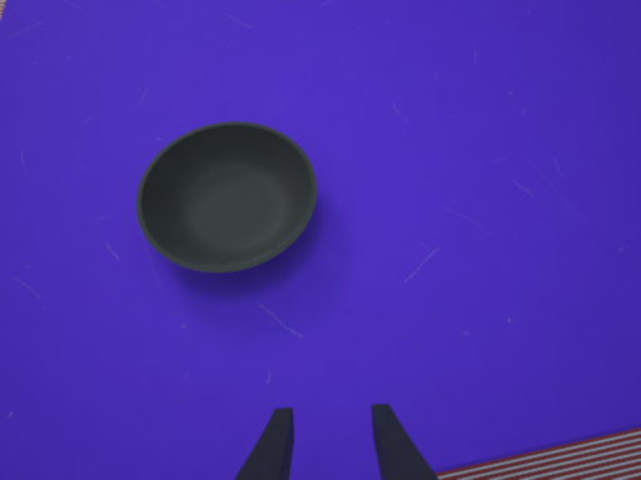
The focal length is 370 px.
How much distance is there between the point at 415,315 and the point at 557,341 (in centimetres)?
7.9

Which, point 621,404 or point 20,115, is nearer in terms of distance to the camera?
point 621,404

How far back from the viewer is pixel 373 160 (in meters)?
0.26

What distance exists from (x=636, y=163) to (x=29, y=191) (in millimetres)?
417

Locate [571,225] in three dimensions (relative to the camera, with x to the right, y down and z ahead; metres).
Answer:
(0.162, -0.009, 0.242)

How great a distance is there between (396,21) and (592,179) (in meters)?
0.21

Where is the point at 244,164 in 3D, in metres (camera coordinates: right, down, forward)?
(-0.051, -0.051, 0.254)

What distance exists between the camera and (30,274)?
8.79 inches

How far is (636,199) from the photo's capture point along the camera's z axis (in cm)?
25.1

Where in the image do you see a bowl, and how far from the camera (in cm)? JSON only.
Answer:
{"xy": [225, 196], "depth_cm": 24.4}

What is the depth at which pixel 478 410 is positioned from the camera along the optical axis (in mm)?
193

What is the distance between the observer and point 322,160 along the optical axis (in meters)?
0.26

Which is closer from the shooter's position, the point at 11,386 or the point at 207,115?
the point at 11,386

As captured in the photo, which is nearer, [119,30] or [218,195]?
[218,195]

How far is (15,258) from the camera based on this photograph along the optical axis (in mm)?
228

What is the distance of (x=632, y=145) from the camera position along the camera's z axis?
0.891 ft

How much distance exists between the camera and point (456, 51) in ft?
1.03

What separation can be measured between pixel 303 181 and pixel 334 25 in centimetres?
17.9
